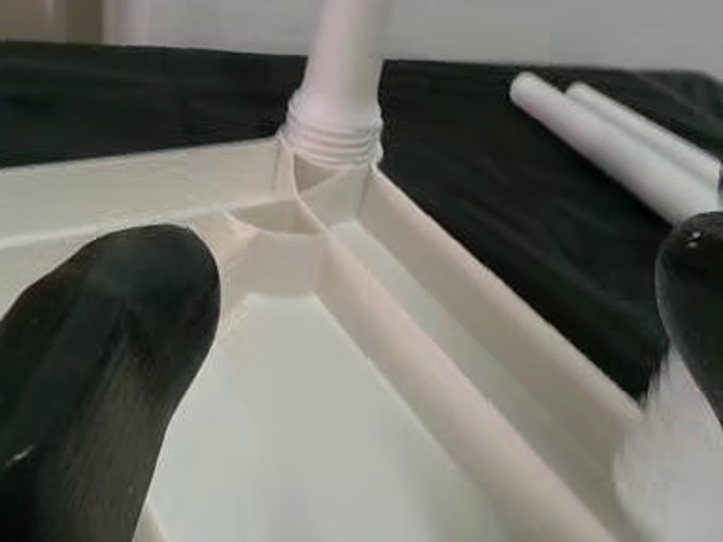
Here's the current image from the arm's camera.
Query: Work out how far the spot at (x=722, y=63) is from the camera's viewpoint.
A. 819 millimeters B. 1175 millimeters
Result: A
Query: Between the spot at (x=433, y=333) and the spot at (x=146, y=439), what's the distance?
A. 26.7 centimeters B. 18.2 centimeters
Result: A
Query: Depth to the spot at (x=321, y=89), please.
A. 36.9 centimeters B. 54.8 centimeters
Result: A
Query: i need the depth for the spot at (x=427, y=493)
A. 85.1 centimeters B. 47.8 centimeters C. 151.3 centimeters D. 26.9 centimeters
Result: D
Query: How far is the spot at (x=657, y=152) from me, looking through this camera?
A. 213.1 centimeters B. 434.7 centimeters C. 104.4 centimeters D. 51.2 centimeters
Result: D
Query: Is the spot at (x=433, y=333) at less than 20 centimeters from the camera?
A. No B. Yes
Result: A
